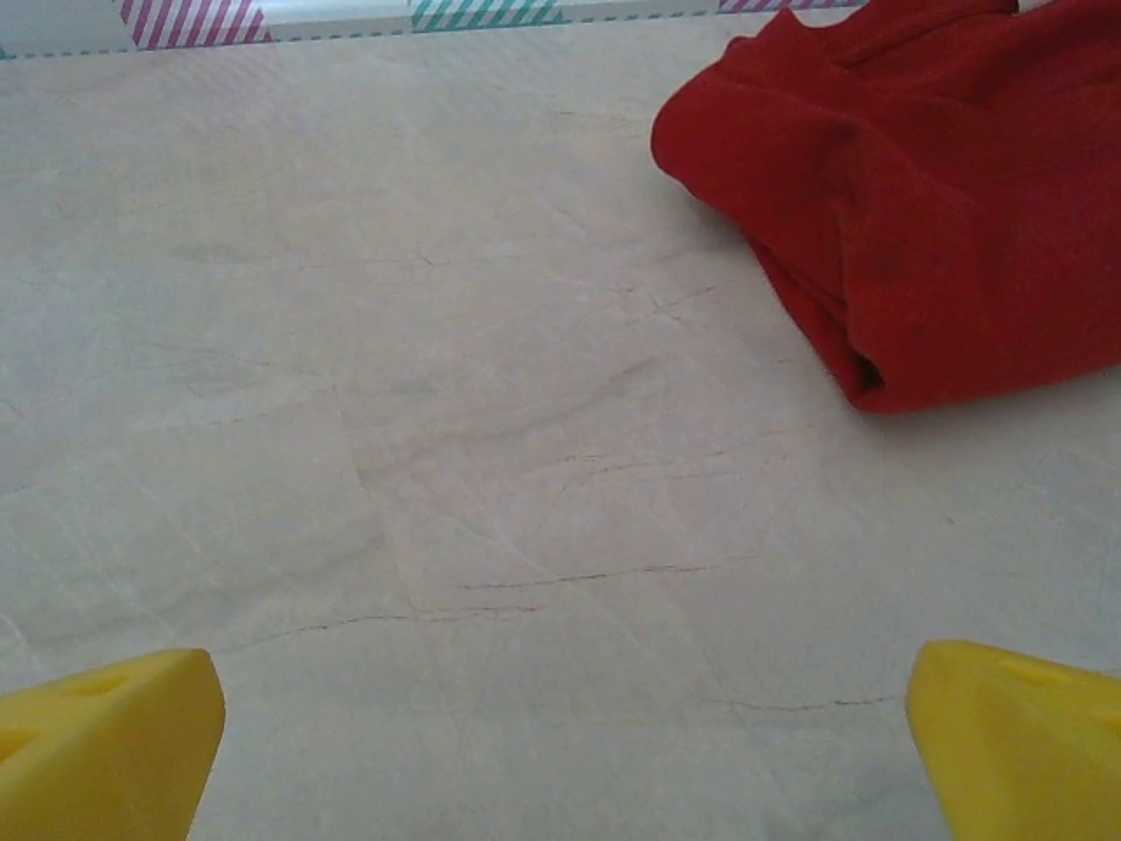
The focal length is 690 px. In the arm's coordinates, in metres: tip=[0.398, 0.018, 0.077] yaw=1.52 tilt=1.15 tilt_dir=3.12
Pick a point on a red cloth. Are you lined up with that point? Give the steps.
Red cloth: at (869, 144)
Spot straight below the gripper: (583, 790)
Gap right in the picture ~ 0.082 m
Gap up in the picture ~ 0.141 m
Picture right, in the arm's axes = (cos(yaw), sin(yaw)) = (cos(1.52), sin(1.52)) = (0.051, 0.999)
Picture up, in the arm's axes = (-sin(yaw), cos(yaw)) = (-0.999, 0.051)
Move = gap right * picture right + gap up * picture up = 0.082 * (0.051, 0.999) + 0.141 * (-0.999, 0.051) = (-0.137, 0.089) m
Goal = tip + move = (0.398, 0.018) + (-0.137, 0.089) = (0.261, 0.107) m
Length of the move = sqrt((-0.137)**2 + 0.089**2) = 0.163 m
Lined up (within 0.02 m)? 0.163 >= 0.02, so no
